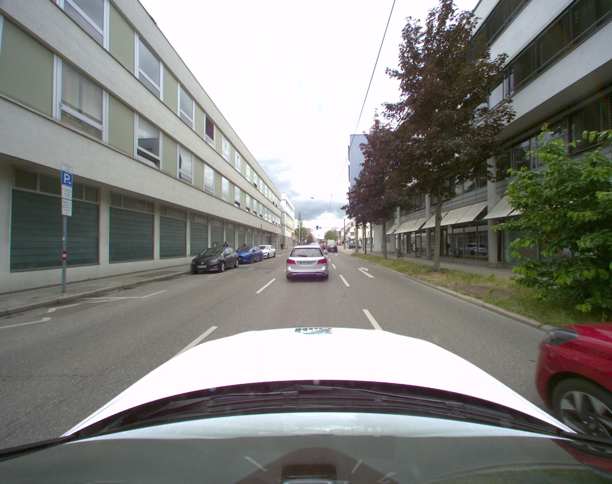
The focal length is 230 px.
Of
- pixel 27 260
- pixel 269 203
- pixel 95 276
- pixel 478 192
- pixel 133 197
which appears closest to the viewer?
pixel 27 260

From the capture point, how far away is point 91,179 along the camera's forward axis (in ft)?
29.6

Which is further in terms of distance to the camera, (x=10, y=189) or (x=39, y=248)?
(x=39, y=248)

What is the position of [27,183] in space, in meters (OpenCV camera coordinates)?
(-9.63, -1.91, 7.81)

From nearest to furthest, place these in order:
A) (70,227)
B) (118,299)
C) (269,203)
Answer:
(118,299) → (70,227) → (269,203)

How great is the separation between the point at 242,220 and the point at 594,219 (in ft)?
86.4

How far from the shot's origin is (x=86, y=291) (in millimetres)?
7366

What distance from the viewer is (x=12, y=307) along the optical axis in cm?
562

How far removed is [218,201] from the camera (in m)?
20.6

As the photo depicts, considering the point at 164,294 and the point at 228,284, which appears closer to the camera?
the point at 164,294

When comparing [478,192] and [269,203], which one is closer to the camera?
[478,192]

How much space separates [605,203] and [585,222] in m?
0.75

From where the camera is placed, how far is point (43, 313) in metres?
5.49

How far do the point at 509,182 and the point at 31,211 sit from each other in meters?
14.1

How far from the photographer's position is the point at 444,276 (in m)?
9.68

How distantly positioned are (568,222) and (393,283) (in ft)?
17.8

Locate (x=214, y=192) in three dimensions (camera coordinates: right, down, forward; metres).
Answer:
(-8.39, -4.23, 20.17)

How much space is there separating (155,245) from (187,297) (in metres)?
9.05

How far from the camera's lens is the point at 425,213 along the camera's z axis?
22.3m

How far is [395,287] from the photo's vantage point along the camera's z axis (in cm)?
807

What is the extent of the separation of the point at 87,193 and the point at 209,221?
10390 millimetres

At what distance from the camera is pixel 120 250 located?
37.9 feet

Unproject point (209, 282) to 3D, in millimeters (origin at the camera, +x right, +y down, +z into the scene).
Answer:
(-4208, 1708, 9560)
